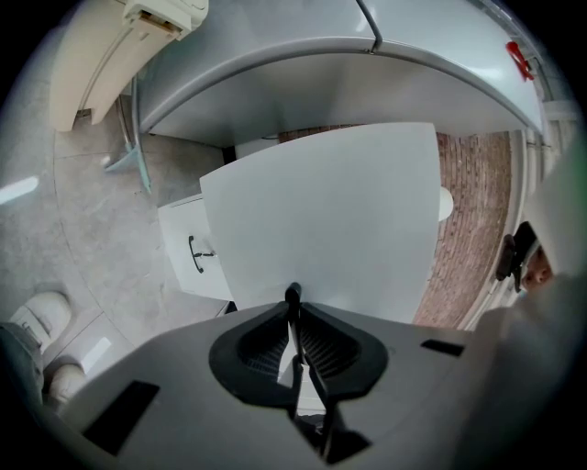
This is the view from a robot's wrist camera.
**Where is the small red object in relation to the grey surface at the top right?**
On top of it

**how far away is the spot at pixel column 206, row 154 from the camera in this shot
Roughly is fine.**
23 in

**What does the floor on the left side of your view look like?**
Grey tiles

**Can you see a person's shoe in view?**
Yes, there is a light-coloured shoe on the left.

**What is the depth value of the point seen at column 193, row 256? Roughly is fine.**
13 in

